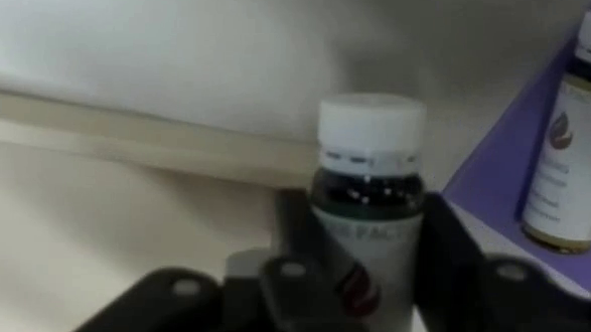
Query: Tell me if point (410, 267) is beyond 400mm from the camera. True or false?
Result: false
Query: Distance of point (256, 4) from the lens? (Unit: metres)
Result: It's about 0.209m away.
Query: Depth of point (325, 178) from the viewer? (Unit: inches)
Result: 6.3in, roughly.
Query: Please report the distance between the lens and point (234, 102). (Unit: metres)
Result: I'd say 0.219m.
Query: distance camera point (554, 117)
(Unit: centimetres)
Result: It's about 24.3cm away.
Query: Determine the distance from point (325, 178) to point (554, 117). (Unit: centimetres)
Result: Roughly 11.3cm.
